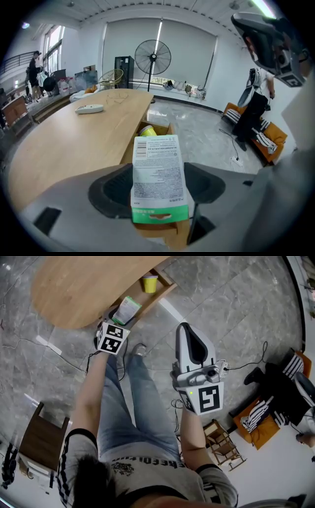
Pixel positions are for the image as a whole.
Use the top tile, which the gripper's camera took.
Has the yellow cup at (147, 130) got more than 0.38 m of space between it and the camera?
nope

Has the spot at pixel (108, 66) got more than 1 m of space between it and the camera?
yep

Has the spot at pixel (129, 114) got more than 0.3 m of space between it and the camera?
nope

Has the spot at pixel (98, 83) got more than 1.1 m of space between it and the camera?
yep

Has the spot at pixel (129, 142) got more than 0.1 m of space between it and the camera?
yep

